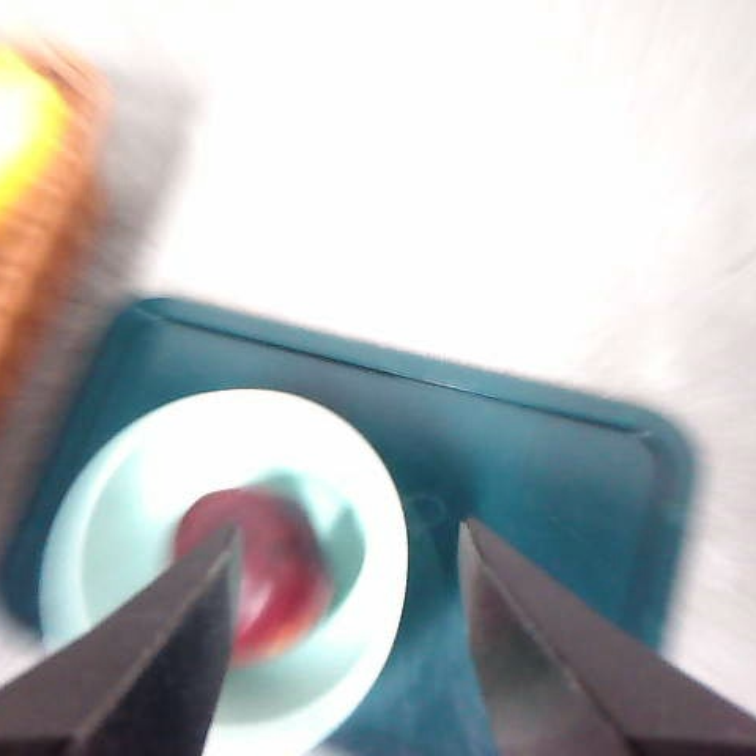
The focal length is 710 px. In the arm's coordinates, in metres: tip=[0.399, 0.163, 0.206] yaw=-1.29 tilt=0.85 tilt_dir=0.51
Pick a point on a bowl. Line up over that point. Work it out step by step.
Bowl: at (241, 437)
Spot straight below the gripper: (458, 641)
Error right in the image ≈ -0.073 m
Error up in the image ≈ 0.070 m
Image right, in the arm's axes = (cos(yaw), sin(yaw)) = (cos(-1.29), sin(-1.29)) = (0.277, -0.961)
Image up, in the arm's axes = (-sin(yaw), cos(yaw)) = (0.961, 0.277)
Move = error right × image right + error up × image up = -0.073 × (0.277, -0.961) + 0.070 × (0.961, 0.277) = (0.047, 0.090) m
Goal = tip + move = (0.399, 0.163) + (0.047, 0.090) = (0.446, 0.253) m
Length of the move = √(0.047² + 0.090²) = 0.102 m
Already lined up (within 0.02 m)? 0.102 ≥ 0.02, so no
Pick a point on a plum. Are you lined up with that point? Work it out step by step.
Plum: at (287, 591)
Spot straight below the gripper: (458, 641)
Error right in the image ≈ -0.051 m
Error up in the image ≈ 0.012 m
Image right, in the arm's axes = (cos(yaw), sin(yaw)) = (cos(-1.29), sin(-1.29)) = (0.277, -0.961)
Image up, in the arm's axes = (-sin(yaw), cos(yaw)) = (0.961, 0.277)
Move = error right × image right + error up × image up = -0.051 × (0.277, -0.961) + 0.012 × (0.961, 0.277) = (-0.003, 0.052) m
Goal = tip + move = (0.399, 0.163) + (-0.003, 0.052) = (0.396, 0.215) m
Length of the move = √((-0.003)² + 0.052²) = 0.052 m
Lined up (within 0.02 m)? 0.052 ≥ 0.02, so no
